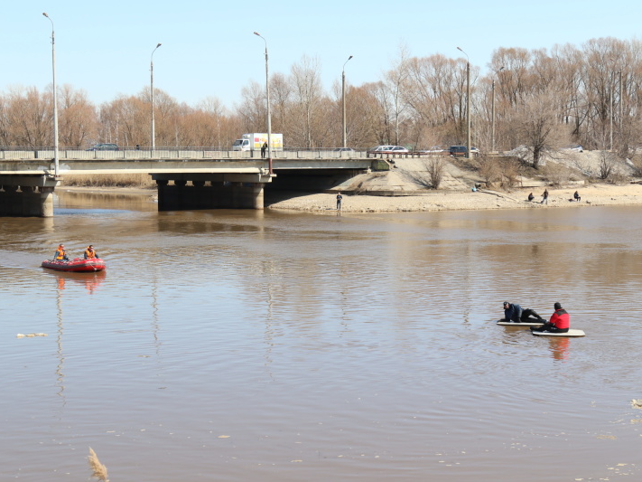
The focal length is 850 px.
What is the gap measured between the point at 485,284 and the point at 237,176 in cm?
4281

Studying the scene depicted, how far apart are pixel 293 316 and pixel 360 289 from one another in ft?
19.3

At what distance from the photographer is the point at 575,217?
64.8 m

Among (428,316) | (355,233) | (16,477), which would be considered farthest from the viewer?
(355,233)

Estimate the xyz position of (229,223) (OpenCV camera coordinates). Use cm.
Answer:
(-650, -122, 6069)

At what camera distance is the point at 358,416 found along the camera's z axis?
50.6 ft

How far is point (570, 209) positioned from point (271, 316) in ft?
175

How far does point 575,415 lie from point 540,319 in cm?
795

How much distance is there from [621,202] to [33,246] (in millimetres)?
54991

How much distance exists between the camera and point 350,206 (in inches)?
2839

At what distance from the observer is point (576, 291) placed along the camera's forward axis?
1176 inches

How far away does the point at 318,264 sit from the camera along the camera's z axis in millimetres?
38222

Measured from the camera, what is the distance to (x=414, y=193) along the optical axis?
76.7 metres

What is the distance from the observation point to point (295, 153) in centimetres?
7290

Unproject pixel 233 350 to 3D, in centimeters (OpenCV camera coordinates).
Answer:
(-215, 268, 2085)

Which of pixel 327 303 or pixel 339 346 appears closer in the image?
pixel 339 346

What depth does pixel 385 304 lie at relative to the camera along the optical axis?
2762 centimetres

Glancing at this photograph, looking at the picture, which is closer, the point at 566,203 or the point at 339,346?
the point at 339,346

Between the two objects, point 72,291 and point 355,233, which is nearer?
point 72,291

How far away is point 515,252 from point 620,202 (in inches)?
1623

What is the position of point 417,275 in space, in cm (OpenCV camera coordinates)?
(395, 140, 3471)

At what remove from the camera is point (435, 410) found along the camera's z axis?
15807 millimetres

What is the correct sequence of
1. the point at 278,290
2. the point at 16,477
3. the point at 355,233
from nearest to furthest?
the point at 16,477 → the point at 278,290 → the point at 355,233
